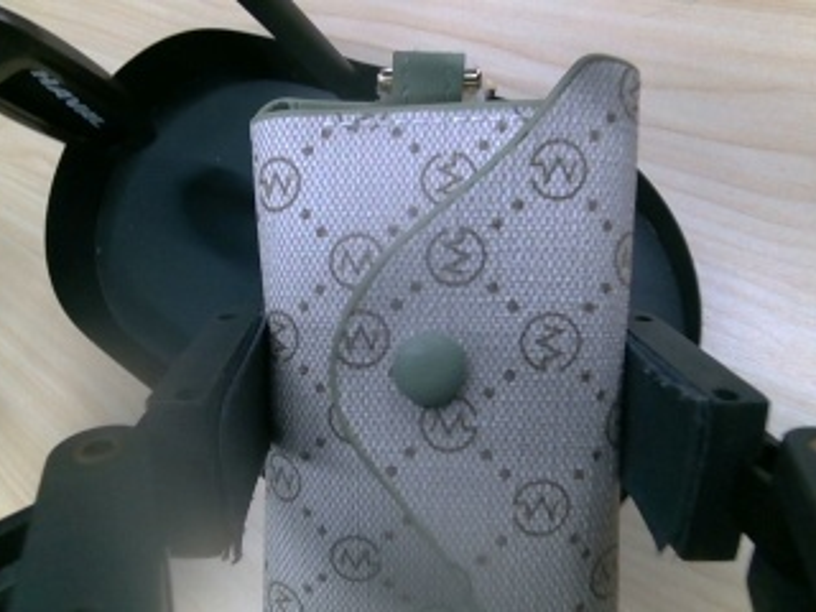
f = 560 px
Moving the grey monogram key pouch toward the snap button: up or down, as seen in the picture? Answer: Down
Does the snap button come in wider than 3 centimetres? Answer: No
